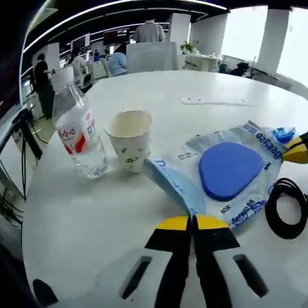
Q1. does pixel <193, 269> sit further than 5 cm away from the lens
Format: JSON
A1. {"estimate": true}

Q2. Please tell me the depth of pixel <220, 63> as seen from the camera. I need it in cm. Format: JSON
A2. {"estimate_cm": 197.2}

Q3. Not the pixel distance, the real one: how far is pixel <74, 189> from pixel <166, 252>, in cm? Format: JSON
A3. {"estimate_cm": 21.6}

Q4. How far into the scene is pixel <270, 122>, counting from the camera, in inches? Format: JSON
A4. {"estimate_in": 12.4}

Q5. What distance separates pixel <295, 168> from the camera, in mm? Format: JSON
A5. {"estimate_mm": 180}

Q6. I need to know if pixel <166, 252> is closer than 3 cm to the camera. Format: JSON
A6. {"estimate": false}

